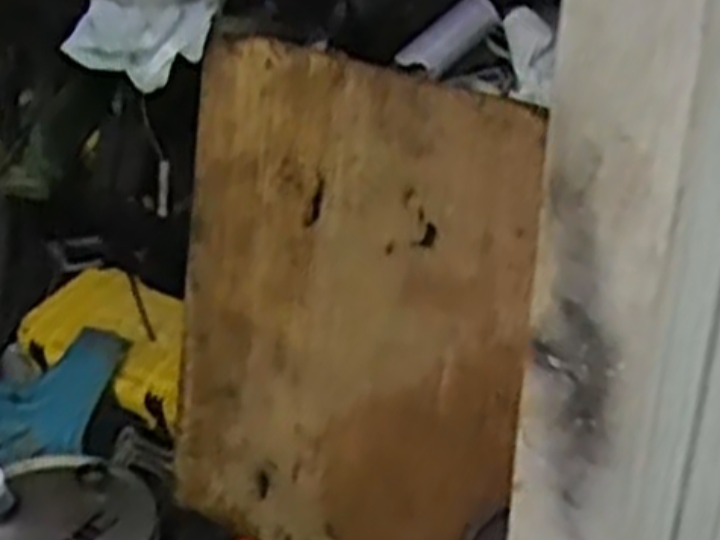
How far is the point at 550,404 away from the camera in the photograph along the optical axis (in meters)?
0.818

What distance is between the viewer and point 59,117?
6.415 feet

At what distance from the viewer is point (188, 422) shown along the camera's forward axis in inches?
70.70

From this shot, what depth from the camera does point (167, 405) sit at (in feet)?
5.972

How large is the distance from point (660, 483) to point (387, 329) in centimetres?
75.9

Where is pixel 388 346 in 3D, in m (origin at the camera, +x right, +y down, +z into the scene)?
(0.038, 0.099, 1.548)

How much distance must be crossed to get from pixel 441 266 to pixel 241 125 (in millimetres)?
333

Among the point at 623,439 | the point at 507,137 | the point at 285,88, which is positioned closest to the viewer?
the point at 623,439

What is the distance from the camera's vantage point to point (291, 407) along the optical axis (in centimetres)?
167.7

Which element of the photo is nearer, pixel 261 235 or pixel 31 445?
pixel 261 235

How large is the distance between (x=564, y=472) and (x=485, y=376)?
64.0 cm

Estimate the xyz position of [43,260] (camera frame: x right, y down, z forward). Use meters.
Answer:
(-0.571, -0.018, 2.200)

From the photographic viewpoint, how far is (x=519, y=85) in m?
1.462

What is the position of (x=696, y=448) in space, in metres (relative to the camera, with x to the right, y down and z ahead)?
(0.223, 0.118, 0.781)

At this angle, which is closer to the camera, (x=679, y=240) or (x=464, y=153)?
(x=679, y=240)

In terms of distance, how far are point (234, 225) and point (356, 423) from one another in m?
0.316

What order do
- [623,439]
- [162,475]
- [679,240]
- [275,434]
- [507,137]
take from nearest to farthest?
1. [679,240]
2. [623,439]
3. [507,137]
4. [275,434]
5. [162,475]

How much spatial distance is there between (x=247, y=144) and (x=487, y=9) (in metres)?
0.367

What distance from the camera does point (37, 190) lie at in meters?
2.061

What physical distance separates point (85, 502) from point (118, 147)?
598 millimetres

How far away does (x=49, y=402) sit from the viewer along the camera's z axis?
1.942 metres

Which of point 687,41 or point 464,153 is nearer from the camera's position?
point 687,41

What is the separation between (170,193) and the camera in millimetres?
1752
